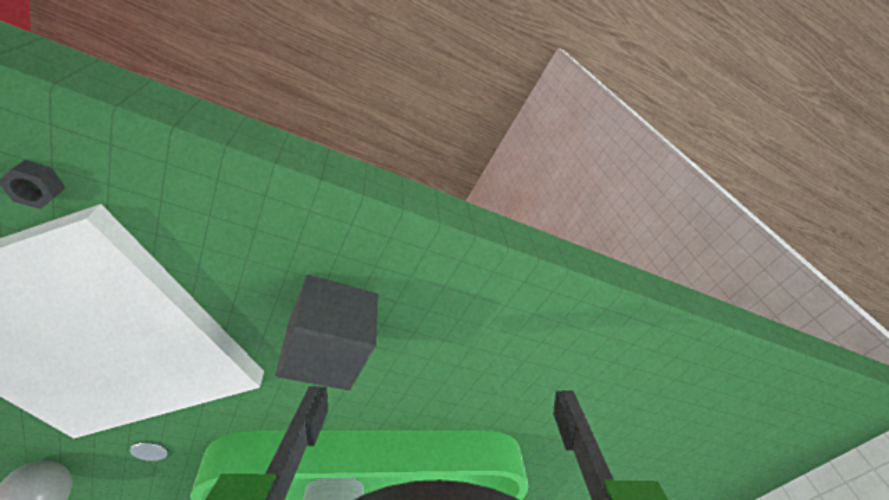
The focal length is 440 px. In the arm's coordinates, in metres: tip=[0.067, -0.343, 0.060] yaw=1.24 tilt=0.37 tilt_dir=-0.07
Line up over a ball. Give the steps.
Ball: at (38, 482)
Where the gripper would land: (432, 305)
Gap right in the picture ≈ -0.209 m
Gap up in the picture ≈ -0.097 m
Picture right, in the arm's axes = (cos(yaw), sin(yaw)) = (cos(1.24), sin(1.24)) = (0.325, 0.946)
Picture up, in the arm's axes = (-sin(yaw), cos(yaw)) = (-0.946, 0.325)
Move = gap right × picture right + gap up × picture up = -0.209 × (0.325, 0.946) + (-0.097) × (-0.946, 0.325) = (0.024, -0.229) m
Target = tip + move = (0.067, -0.343) + (0.024, -0.229) = (0.091, -0.572) m
Length of the move = √(0.024² + (-0.229)²) = 0.230 m
Lined up to begin with (within 0.02 m)? 0.230 ≥ 0.02, so no
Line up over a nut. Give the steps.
Nut: at (28, 190)
Where the gripper would land: (432, 305)
Gap right in the picture ≈ -0.133 m
Gap up in the picture ≈ 0.067 m
Picture right, in the arm's axes = (cos(yaw), sin(yaw)) = (cos(1.24), sin(1.24)) = (0.325, 0.946)
Picture up, in the arm's axes = (-sin(yaw), cos(yaw)) = (-0.946, 0.325)
Move = gap right × picture right + gap up × picture up = -0.133 × (0.325, 0.946) + 0.067 × (-0.946, 0.325) = (-0.107, -0.104) m
Target = tip + move = (0.067, -0.343) + (-0.107, -0.104) = (-0.040, -0.447) m
Length of the move = √((-0.107)² + (-0.104)²) = 0.149 m
Lined up to begin with (within 0.02 m)? 0.149 ≥ 0.02, so no
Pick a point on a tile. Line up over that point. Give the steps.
Tile: at (104, 329)
Where the gripper would land: (432, 305)
Gap right in the picture ≈ -0.134 m
Gap up in the picture ≈ 0.007 m (measured parallel to the ground, though from here the point appears below the landing spot)
Picture right, in the arm's axes = (cos(yaw), sin(yaw)) = (cos(1.24), sin(1.24)) = (0.325, 0.946)
Picture up, in the arm's axes = (-sin(yaw), cos(yaw)) = (-0.946, 0.325)
Move = gap right × picture right + gap up × picture up = -0.134 × (0.325, 0.946) + 0.007 × (-0.946, 0.325) = (-0.050, -0.124) m
Target = tip + move = (0.067, -0.343) + (-0.050, -0.124) = (0.017, -0.467) m
Length of the move = √((-0.050)² + (-0.124)²) = 0.134 m
Lined up to begin with (within 0.02 m)? 0.134 ≥ 0.02, so no
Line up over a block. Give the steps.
Block: at (329, 334)
Where the gripper would land: (432, 305)
Gap right in the picture ≈ -0.039 m
Gap up in the picture ≈ 0.019 m (measured parallel to the ground, though from here the point appears below the landing spot)
Picture right, in the arm's axes = (cos(yaw), sin(yaw)) = (cos(1.24), sin(1.24)) = (0.325, 0.946)
Picture up, in the arm's axes = (-sin(yaw), cos(yaw)) = (-0.946, 0.325)
Move = gap right × picture right + gap up × picture up = -0.039 × (0.325, 0.946) + 0.019 × (-0.946, 0.325) = (-0.031, -0.031) m
Target = tip + move = (0.067, -0.343) + (-0.031, -0.031) = (0.036, -0.374) m
Length of the move = √((-0.031)² + (-0.031)²) = 0.044 m
Lined up to begin with (within 0.02 m)? 0.044 ≥ 0.02, so no
